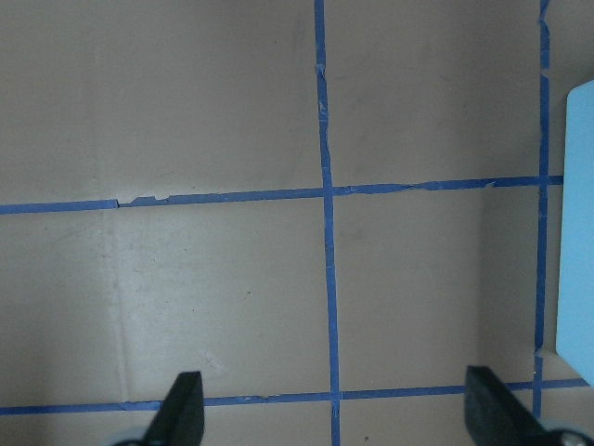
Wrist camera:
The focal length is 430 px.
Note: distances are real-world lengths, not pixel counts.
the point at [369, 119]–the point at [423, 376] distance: 305 mm
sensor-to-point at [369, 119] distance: 462 mm
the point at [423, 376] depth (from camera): 509 mm
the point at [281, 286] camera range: 492 mm
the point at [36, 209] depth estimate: 476 mm
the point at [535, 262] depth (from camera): 487 mm
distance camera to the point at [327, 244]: 484 mm
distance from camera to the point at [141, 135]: 464 mm
